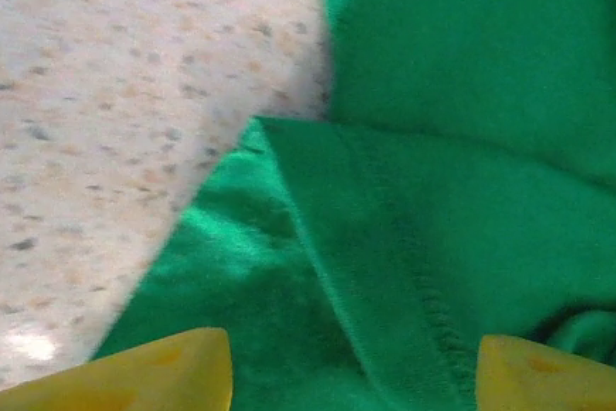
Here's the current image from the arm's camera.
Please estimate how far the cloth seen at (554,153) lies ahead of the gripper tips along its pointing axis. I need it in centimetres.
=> 6.1 centimetres.
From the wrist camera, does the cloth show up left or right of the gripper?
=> Right.
